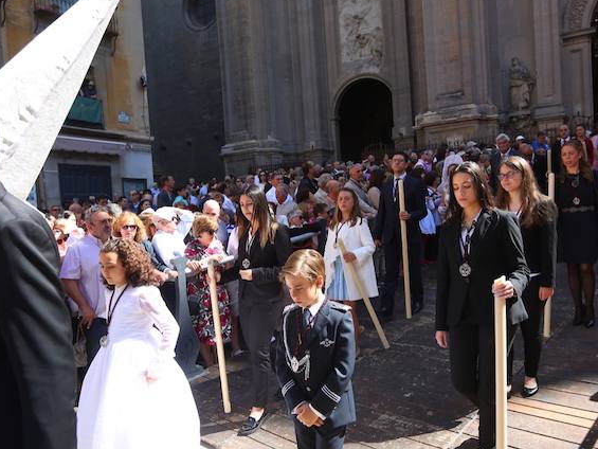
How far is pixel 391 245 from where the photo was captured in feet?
23.6

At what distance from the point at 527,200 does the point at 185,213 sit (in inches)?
182

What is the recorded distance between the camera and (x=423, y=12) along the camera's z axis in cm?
1831

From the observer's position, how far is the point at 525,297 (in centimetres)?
453

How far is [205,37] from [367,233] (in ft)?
76.8

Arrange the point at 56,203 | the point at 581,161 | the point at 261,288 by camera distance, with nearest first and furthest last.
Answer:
the point at 261,288, the point at 581,161, the point at 56,203

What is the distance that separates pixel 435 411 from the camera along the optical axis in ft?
14.7

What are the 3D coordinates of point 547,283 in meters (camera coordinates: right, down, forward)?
(2.10, 0.50, 4.50)

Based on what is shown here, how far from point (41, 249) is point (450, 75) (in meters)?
17.5

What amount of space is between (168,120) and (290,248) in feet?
82.2

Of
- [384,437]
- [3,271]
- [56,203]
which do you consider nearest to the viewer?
[3,271]

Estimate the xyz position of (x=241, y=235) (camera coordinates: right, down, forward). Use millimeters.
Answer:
(-549, 111, 5261)

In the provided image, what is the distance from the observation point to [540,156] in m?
9.35

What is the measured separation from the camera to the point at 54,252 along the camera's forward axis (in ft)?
6.38

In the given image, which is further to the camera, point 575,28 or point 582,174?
point 575,28

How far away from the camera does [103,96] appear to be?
64.5 ft

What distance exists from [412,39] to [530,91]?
493 cm

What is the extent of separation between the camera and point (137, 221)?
5110mm

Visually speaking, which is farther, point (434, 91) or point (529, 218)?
point (434, 91)

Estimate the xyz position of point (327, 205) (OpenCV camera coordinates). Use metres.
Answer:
(0.44, -0.28, 8.23)

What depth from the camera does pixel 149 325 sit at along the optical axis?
12.1 feet

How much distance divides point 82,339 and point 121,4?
1771cm

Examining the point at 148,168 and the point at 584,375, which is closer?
the point at 584,375
